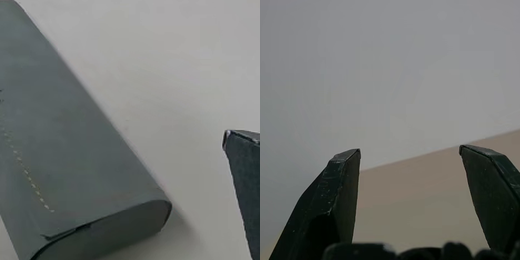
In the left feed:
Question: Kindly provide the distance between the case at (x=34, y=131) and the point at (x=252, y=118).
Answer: 11.5 centimetres

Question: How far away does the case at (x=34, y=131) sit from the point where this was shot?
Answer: 16.2 centimetres

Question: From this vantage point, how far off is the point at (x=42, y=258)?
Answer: 13.3 centimetres

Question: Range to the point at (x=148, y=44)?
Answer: 25.5 centimetres

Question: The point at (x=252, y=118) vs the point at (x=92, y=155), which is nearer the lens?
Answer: the point at (x=92, y=155)

